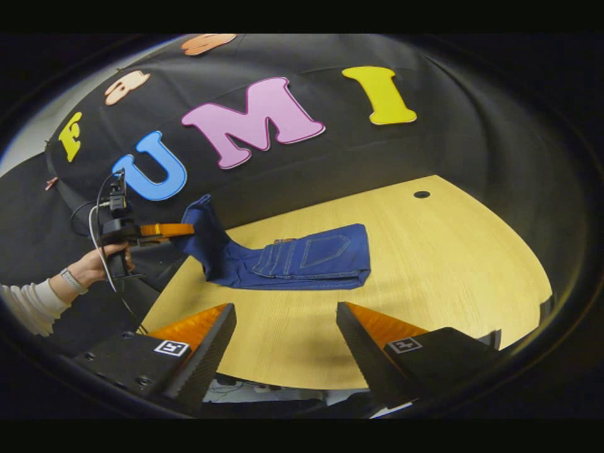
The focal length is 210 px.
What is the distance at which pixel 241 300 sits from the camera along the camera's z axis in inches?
18.02

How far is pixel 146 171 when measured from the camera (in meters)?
0.593

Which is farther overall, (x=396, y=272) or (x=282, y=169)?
(x=282, y=169)

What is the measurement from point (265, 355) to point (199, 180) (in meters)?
0.660

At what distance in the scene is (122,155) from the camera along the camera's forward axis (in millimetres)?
524

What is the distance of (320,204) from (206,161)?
454 millimetres

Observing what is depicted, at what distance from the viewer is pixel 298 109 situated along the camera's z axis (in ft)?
1.688

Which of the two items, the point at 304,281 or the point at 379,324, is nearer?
the point at 379,324

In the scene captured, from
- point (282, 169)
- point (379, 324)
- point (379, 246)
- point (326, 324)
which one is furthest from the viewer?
point (282, 169)

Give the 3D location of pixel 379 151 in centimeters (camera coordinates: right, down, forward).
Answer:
(26.4, -28.3, 60.2)

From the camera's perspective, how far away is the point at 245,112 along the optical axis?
0.514m

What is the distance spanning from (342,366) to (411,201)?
533 mm

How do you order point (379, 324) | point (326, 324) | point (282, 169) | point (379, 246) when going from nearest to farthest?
1. point (379, 324)
2. point (326, 324)
3. point (379, 246)
4. point (282, 169)

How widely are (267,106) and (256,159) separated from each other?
20.7 cm

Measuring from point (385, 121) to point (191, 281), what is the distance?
90.9 cm

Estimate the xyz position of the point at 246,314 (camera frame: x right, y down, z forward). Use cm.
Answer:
(-12.2, 23.0, 40.7)

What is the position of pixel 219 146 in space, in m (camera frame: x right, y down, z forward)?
(-0.268, -0.306, 0.579)

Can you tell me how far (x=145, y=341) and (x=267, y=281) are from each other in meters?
0.422

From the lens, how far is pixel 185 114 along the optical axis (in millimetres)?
492

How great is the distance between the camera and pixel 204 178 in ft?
2.121

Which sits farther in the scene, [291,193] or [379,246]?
[291,193]

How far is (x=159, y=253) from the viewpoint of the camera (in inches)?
32.05

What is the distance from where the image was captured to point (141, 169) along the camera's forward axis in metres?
0.584
